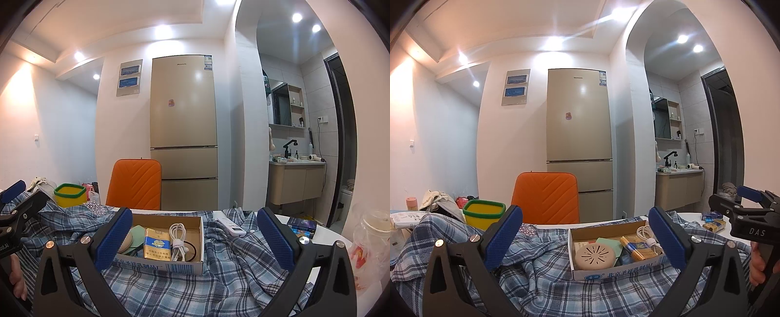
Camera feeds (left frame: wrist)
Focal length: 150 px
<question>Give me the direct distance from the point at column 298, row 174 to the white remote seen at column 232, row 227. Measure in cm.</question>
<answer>I get 126.8 cm.</answer>
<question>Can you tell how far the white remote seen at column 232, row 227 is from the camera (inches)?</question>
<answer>Roughly 13.9 in from the viewpoint.</answer>
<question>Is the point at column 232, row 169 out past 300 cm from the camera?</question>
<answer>Nope.</answer>
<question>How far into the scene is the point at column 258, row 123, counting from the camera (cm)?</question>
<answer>Roughly 119.1 cm from the viewpoint.</answer>
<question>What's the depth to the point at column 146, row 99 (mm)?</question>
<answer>Approximately 1564 mm.</answer>
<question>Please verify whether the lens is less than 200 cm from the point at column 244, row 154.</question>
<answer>Yep.</answer>
